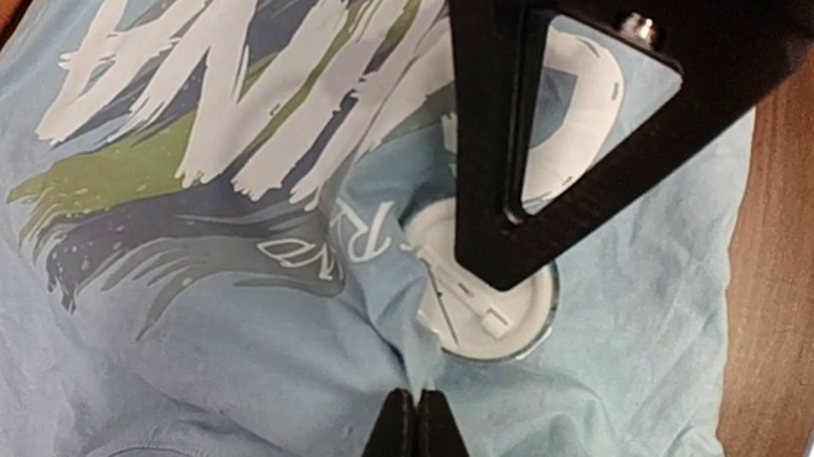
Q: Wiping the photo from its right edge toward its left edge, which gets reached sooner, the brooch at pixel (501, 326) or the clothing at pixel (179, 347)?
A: The brooch.
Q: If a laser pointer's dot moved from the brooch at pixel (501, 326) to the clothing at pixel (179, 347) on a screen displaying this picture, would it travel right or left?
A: Left.
